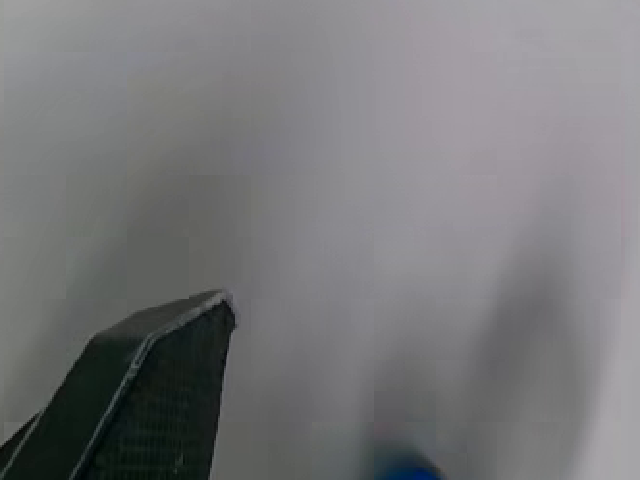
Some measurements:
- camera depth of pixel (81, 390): 71 millimetres.
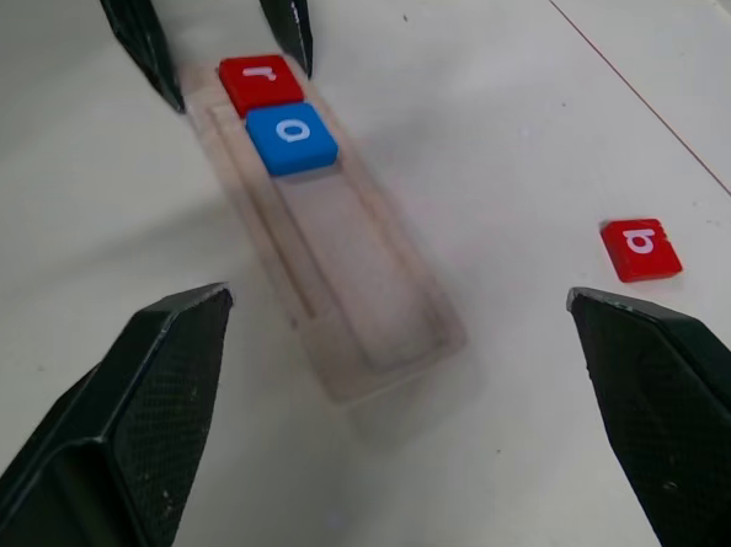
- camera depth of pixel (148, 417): 64 millimetres.
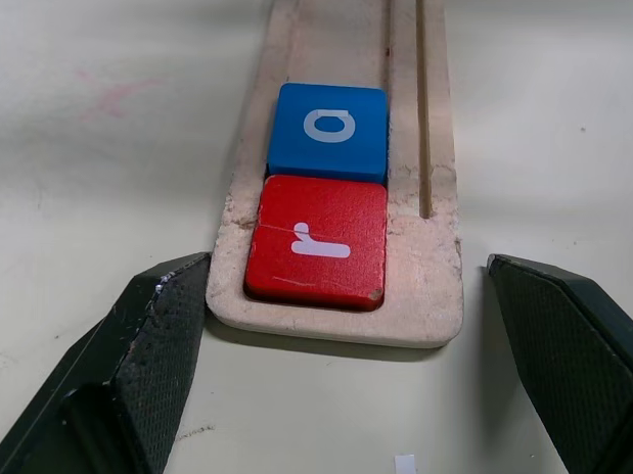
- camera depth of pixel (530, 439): 87 millimetres.
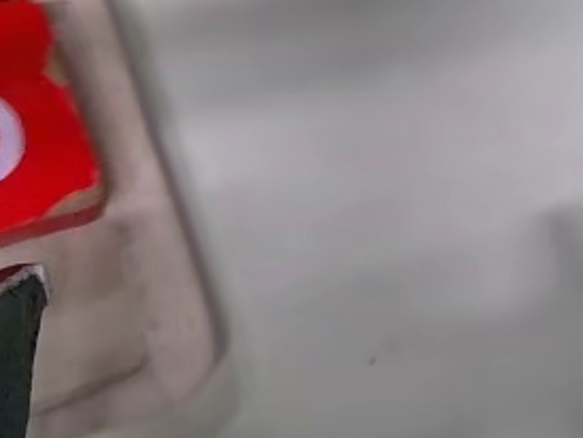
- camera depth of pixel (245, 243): 123 millimetres.
